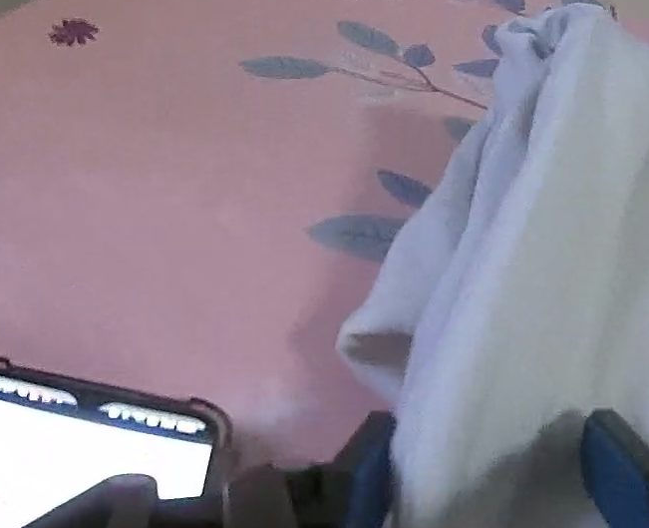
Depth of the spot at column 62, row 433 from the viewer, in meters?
Around 0.170m.
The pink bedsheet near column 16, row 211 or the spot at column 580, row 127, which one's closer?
The spot at column 580, row 127.
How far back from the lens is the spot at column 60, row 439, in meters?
Around 0.168m.
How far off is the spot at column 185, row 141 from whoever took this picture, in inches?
Around 11.2in.
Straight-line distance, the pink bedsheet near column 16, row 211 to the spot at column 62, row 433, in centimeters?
Around 10.5cm.
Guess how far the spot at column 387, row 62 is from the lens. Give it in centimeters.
Around 34.8cm.
